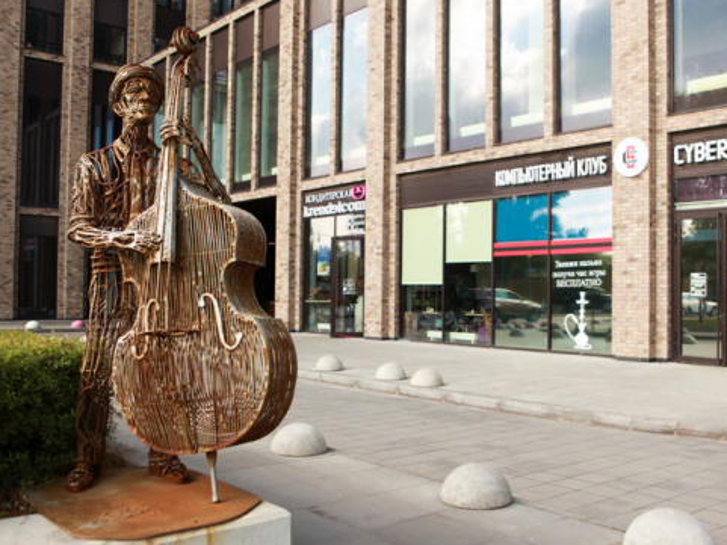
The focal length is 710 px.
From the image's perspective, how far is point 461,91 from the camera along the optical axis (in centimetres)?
1840

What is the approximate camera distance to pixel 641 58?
14.4 m

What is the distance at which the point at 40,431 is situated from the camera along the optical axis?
4.35 m

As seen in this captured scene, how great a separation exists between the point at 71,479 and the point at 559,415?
6702mm

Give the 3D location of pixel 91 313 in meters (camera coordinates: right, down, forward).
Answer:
(-1.55, 0.23, 4.12)

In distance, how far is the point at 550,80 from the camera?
16.1 metres

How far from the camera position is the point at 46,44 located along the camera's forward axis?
1289 inches

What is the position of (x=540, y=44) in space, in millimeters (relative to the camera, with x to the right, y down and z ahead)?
(4155, -5359, 16600)

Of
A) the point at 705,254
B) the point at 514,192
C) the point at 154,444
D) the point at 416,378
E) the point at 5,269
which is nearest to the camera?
the point at 154,444

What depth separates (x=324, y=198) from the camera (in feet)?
74.2

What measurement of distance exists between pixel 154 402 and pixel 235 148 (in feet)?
80.1

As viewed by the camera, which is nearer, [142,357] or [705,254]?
[142,357]

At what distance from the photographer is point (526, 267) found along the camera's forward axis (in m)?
16.6

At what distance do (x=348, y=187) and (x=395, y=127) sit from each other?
2.57 m

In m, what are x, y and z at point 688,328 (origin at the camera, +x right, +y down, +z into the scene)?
(6.41, 1.10, 13.87)

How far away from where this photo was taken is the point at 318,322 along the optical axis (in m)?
23.3

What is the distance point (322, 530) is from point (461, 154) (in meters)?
14.4

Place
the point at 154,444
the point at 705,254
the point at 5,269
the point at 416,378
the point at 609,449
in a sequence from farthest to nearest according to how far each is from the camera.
the point at 5,269
the point at 705,254
the point at 416,378
the point at 609,449
the point at 154,444

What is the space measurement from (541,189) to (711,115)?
13.1ft

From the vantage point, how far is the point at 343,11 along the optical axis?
2214 centimetres

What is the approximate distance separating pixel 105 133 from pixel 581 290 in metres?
25.9

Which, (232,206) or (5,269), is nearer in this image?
(232,206)

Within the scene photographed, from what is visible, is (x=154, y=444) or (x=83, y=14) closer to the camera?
(x=154, y=444)
